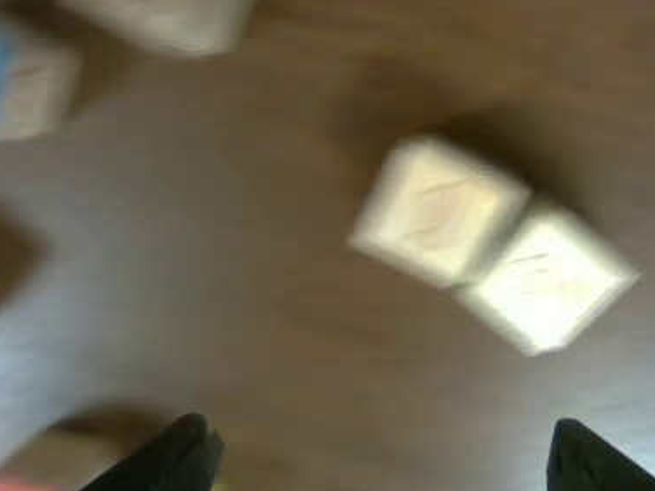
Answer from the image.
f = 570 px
Tell me how far it is between the spot at [216, 363] and the spot at [161, 418]. [mm] Just the number.
34

How do the spot at [627, 70] and the spot at [161, 418] compare, which is closer to the camera?
spot at [627, 70]

At what distance from the camera does the spot at [216, 363] appear in mm? Just the number.
209

For the spot at [342, 14] and the spot at [14, 434], which is farther from the camera?
spot at [14, 434]

Depth estimate for the spot at [171, 122], please. [mm] Just the number.
189

